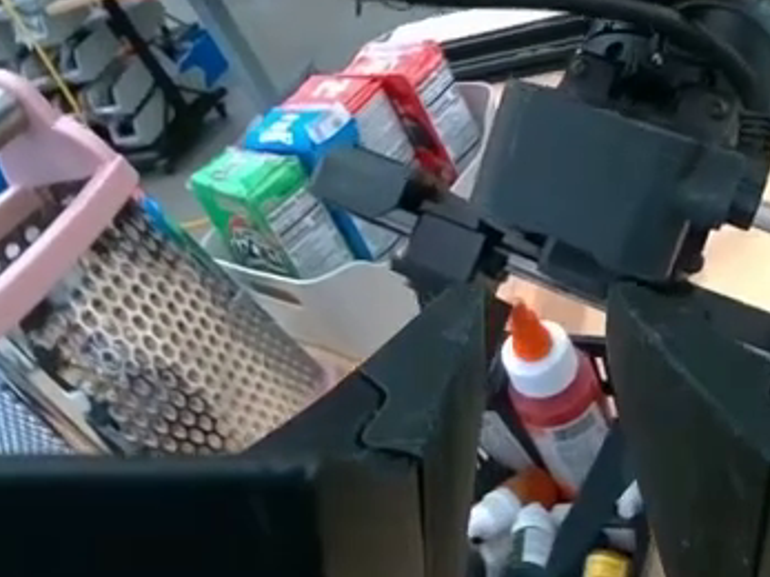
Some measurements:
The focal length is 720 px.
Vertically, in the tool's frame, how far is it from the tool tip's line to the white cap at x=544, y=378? Down: 10.2 cm.
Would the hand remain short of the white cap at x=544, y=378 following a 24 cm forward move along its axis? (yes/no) No.
